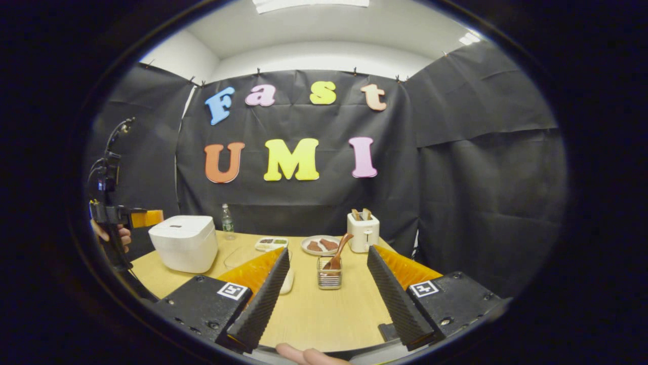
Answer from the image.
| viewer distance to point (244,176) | 0.968 metres |
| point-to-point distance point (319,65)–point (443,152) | 1.280 metres |
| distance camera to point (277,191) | 1.002 metres |
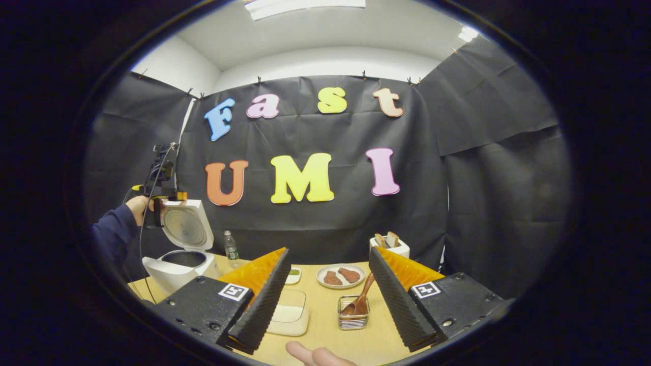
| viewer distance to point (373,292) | 0.460 metres |
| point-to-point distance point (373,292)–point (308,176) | 0.728 metres |
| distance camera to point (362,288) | 0.498 metres |
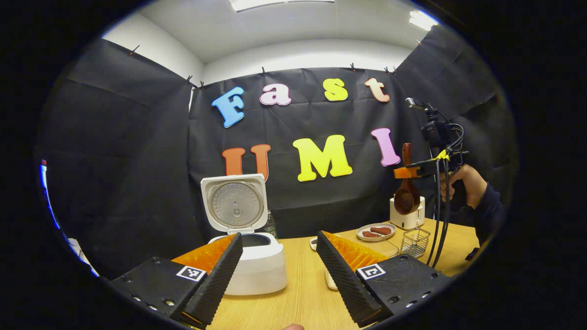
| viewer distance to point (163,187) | 0.652 metres |
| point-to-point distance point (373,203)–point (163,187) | 1.215 metres |
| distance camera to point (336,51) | 1.042 metres |
